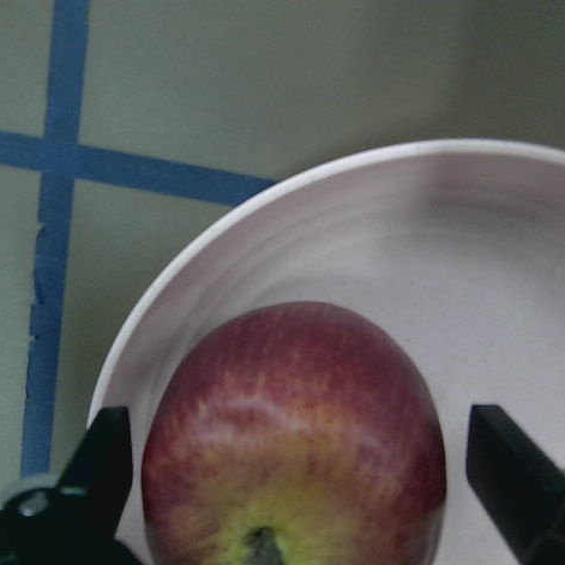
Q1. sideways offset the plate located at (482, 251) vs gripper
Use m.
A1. right: 0.052

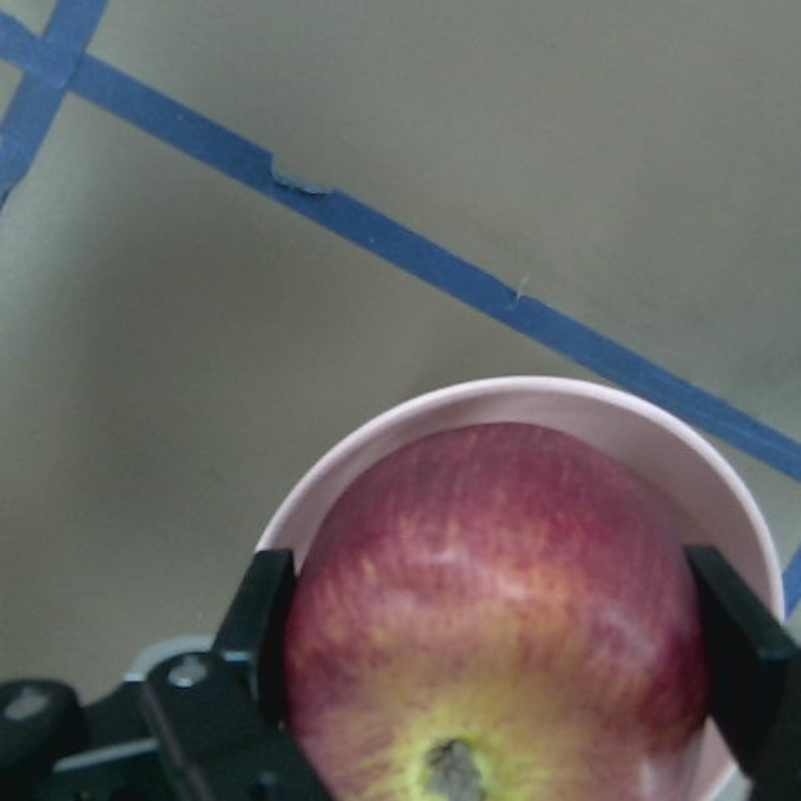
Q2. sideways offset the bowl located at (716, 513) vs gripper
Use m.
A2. right: 0.069

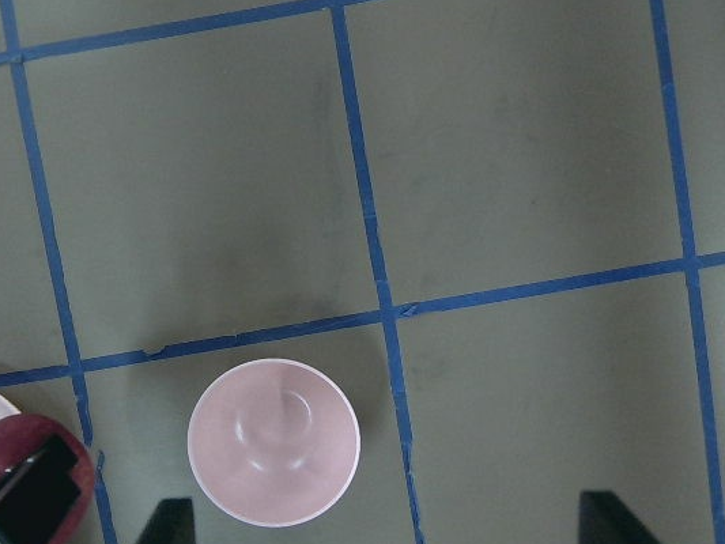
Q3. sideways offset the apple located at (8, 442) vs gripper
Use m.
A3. left: 0.186

